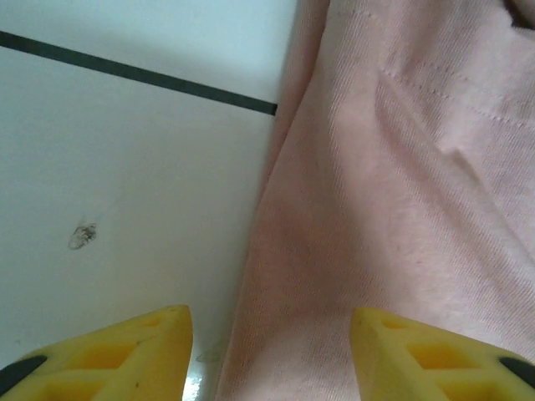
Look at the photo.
> To center the pink cloth at column 401, row 167 on the gripper's axis, what sideways and vertical motion is required? Answer in a sentence.
Go 1.8 in right and 1.2 in up.
> Tool tip moves 0.7 in along its heading. Still short of the pink cloth at column 401, row 167 afterwards? Answer yes or no.
yes
